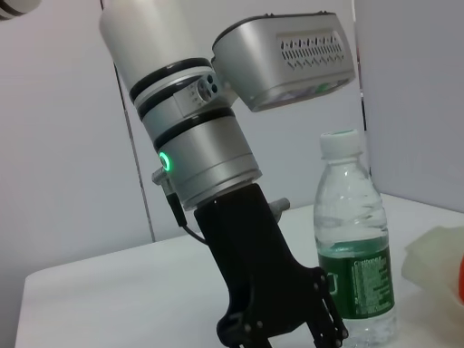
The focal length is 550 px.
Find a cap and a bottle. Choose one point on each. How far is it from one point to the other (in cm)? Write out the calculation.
Cap: pixel (343, 144), depth ~ 42.2 cm
Bottle: pixel (351, 231), depth ~ 43.3 cm
Difference across the image ~ 6.8 cm
Depth difference = 43.3 - 42.2 = 1.1 cm
Total distance = sqrt(difference across the image**2 + depth difference**2) = sqrt(6.8**2 + 1.1**2) = 6.9 cm
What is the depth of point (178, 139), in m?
0.331
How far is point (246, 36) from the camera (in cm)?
29.6
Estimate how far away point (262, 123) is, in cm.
90.9
